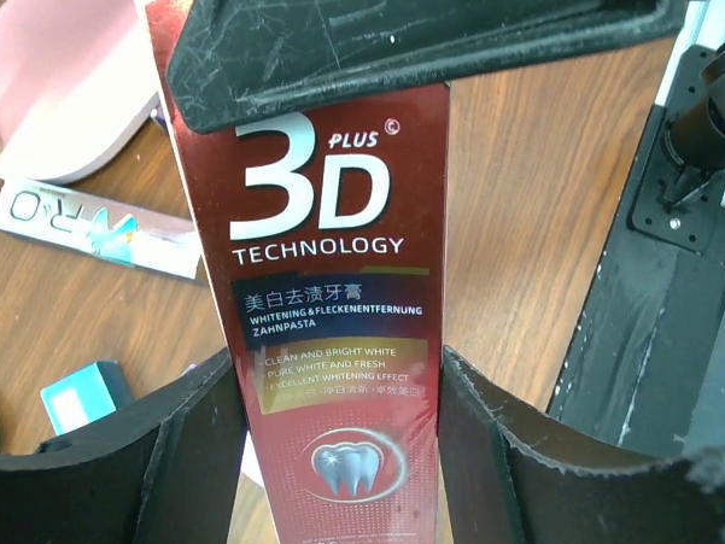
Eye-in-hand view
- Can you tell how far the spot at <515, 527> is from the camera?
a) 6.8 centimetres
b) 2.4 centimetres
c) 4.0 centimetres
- a
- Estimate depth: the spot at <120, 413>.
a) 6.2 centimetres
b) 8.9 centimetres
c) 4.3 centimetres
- b
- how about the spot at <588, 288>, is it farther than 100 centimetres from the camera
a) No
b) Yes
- a
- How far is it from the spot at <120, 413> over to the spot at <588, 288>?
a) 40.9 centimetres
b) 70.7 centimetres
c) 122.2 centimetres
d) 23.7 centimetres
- a
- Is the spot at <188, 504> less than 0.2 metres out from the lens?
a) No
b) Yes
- b
